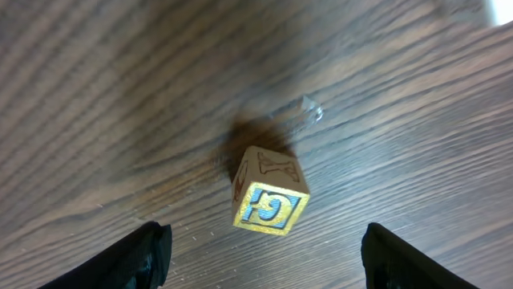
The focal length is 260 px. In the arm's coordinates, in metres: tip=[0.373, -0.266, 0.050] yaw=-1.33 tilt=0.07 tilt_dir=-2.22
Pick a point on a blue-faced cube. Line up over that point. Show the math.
Blue-faced cube: pixel (269, 188)
Spot straight below the gripper: (253, 195)
Gap right in the picture ≈ 0.007 m
Gap up in the picture ≈ 0.003 m
Picture right, in the arm's axes = (cos(yaw), sin(yaw)) = (cos(-1.33), sin(-1.33)) = (0.238, -0.971)
Picture up, in the arm's axes = (-sin(yaw), cos(yaw)) = (0.971, 0.238)
Move = gap right · picture right + gap up · picture up = 0.007 · (0.238, -0.971) + 0.003 · (0.971, 0.238) = (0.005, -0.006) m
Target = tip + move = (0.373, -0.266) + (0.005, -0.006) = (0.378, -0.272) m
Length of the move = √(0.005² + (-0.006)²) = 0.008 m
Lined up to begin with (within 0.02 m)? 0.008 < 0.02, so yes
